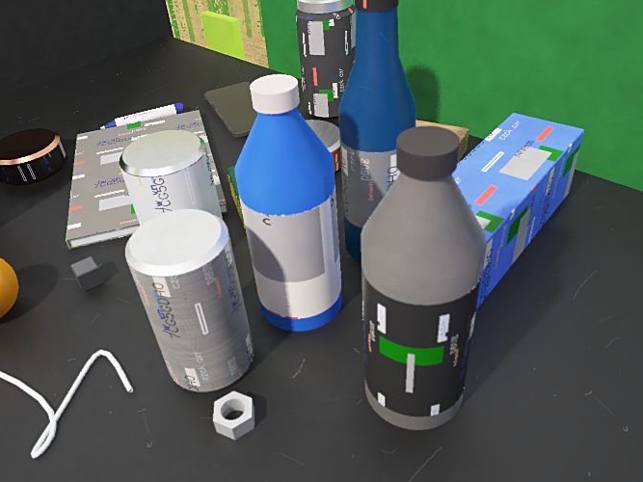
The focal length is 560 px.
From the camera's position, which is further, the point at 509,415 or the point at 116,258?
the point at 116,258

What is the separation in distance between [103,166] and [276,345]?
1.158 ft

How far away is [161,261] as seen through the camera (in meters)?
0.33

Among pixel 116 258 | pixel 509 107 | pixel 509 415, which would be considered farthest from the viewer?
pixel 509 107

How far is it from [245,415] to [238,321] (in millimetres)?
62

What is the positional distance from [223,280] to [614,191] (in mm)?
414

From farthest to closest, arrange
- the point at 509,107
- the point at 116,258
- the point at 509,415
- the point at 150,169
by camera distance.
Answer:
the point at 509,107, the point at 116,258, the point at 150,169, the point at 509,415

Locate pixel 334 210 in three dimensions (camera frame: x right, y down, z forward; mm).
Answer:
(10, -22, 400)

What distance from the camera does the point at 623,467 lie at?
34.3cm

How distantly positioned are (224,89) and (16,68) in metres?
0.36

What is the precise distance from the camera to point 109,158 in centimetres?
66.2

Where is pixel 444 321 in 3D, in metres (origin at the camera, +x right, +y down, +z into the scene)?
(0.067, 0.044, 0.306)

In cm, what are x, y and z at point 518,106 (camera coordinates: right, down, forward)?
(30.7, -21.0, 88.4)

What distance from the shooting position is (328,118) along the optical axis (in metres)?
0.72

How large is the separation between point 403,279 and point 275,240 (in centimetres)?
12.4

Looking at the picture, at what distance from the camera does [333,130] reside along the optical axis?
62.5cm

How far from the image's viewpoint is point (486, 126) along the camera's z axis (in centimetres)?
94.3

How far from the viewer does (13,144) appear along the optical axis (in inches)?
25.90

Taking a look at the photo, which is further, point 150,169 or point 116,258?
point 116,258

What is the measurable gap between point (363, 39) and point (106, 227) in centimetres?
32.1

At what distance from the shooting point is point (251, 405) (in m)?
0.38

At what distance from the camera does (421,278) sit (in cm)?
28.4

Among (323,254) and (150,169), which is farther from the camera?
(150,169)
